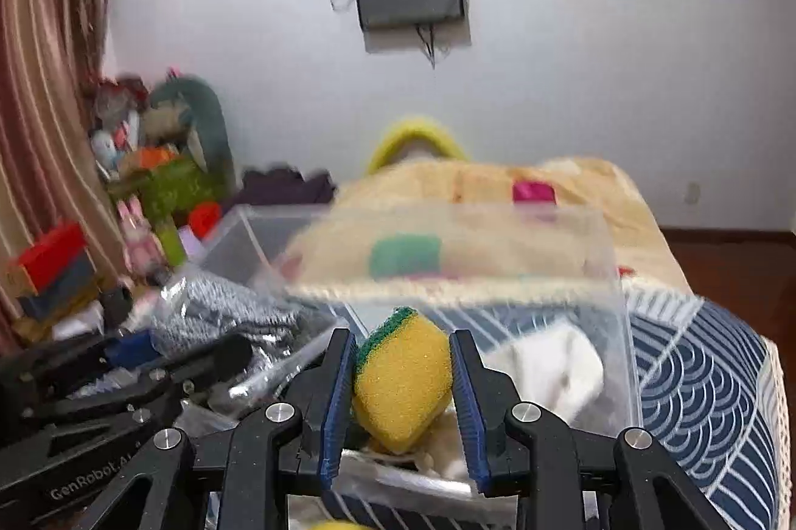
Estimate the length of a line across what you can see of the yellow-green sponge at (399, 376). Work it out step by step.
Real span ≈ 3.4 cm
Endpoints: (362, 345), (441, 413)
Span in the image = √((441 - 362)² + (413 - 345)²) = 104 px
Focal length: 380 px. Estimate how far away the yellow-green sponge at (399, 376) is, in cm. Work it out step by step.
Distance from the camera = focal length · real span / span in the image = 380 · 3.4 / 104 = 12.4 cm
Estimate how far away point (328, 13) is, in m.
1.287
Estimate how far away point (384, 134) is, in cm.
152.7
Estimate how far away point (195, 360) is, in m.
0.134
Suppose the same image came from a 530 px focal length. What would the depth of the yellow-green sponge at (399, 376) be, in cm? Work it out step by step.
Distance from the camera = focal length · real span / span in the image = 530 · 3.4 / 104 = 17.3 cm
